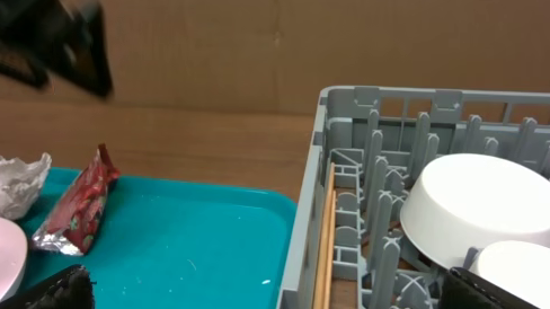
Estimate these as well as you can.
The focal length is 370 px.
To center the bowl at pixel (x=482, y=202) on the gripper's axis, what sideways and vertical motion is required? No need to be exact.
right: 15 cm / down: 7 cm
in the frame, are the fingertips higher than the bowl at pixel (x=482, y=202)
no
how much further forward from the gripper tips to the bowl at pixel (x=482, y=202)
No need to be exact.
15 cm
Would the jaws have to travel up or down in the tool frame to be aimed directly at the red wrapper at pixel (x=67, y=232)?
down
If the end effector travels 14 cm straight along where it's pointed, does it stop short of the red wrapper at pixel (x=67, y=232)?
yes
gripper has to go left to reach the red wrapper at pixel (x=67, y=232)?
yes
